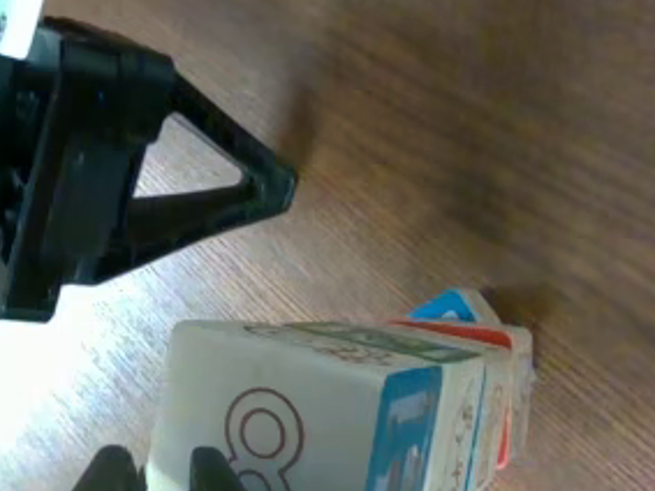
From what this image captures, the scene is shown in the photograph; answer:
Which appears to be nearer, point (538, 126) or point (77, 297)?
point (538, 126)

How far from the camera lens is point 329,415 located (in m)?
0.099

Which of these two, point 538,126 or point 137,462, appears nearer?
point 538,126

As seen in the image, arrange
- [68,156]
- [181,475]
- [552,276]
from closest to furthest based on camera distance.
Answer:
[181,475] → [68,156] → [552,276]

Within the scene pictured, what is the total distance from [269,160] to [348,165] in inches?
1.26

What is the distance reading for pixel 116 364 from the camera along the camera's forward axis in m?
0.296

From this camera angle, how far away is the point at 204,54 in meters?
0.283

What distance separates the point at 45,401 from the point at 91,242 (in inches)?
6.87

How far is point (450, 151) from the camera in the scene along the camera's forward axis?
0.245 m

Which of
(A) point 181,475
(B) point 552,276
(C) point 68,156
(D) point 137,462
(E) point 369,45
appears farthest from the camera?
(D) point 137,462

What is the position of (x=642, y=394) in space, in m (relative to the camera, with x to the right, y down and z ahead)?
(0.081, 0.039, 0.223)

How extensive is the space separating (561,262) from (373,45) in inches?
3.53

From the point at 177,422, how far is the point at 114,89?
8.2 centimetres

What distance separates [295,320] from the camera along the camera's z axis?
26.4cm

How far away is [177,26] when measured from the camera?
11.34 inches

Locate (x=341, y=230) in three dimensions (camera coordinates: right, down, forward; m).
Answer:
(0.003, -0.005, 0.258)

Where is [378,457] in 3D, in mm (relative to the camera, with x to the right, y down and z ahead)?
(6, 27, 100)

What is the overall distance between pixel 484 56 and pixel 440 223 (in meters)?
0.052

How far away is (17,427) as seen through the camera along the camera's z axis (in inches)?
12.53

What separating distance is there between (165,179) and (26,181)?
13.4cm

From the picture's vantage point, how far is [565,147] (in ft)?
0.760

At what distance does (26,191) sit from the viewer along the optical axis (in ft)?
0.497
